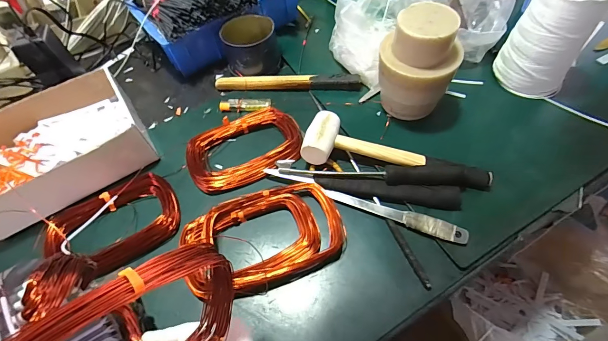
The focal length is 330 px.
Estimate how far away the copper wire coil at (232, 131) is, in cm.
51.2
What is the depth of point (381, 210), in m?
0.438
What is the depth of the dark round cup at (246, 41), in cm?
59.9
